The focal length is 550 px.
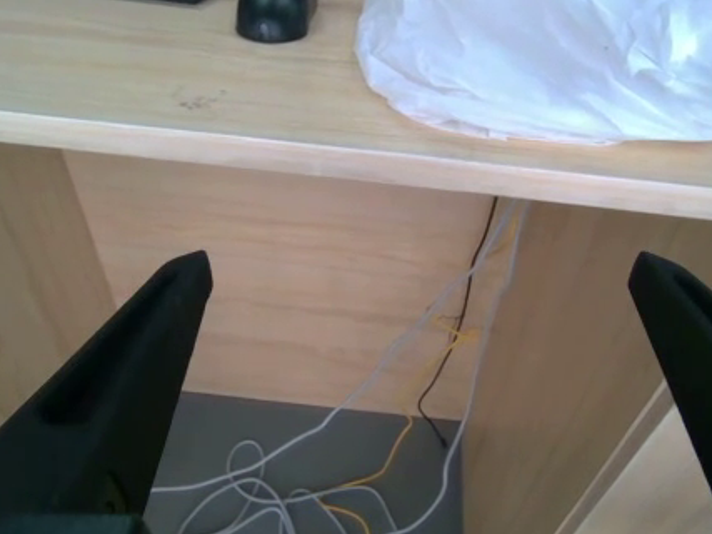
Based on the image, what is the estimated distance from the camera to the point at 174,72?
335 millimetres

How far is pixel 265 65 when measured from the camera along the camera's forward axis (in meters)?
0.35

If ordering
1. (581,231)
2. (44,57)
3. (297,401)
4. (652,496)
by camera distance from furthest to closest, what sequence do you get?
1. (297,401)
2. (581,231)
3. (652,496)
4. (44,57)

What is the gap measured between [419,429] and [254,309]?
44.6 cm

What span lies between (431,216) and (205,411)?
697 millimetres

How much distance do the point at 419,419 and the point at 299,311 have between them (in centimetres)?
38.4

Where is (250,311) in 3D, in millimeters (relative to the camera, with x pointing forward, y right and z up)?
(1058, -196, -83)

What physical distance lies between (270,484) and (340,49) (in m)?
0.96

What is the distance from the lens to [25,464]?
0.244ft

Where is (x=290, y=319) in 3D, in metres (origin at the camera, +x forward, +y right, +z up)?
(1.061, -0.121, -0.099)

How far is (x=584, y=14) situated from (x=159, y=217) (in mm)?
803

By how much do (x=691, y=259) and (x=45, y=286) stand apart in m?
0.87

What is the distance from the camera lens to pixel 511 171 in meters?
0.26

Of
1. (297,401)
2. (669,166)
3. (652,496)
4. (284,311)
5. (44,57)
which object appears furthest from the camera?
(297,401)

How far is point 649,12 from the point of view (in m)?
0.22

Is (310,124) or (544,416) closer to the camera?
(310,124)

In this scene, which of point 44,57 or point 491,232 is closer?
point 44,57

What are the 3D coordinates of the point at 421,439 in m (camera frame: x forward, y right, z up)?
(1.172, 0.141, -0.369)

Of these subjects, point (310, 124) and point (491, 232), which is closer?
point (310, 124)

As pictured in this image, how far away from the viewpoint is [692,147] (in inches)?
11.47

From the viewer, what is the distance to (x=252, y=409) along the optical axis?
122.6cm

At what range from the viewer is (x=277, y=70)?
1.134 feet

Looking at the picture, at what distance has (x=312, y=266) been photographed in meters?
0.96
